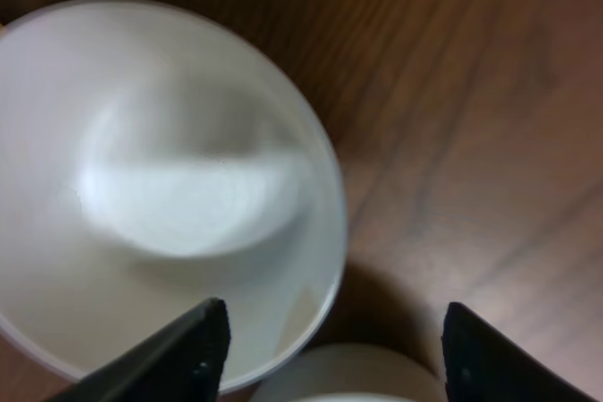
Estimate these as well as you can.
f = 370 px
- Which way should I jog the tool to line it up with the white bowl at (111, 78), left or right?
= left
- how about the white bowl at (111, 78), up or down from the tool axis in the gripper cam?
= up
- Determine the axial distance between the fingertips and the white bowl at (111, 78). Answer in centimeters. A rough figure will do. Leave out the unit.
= 6
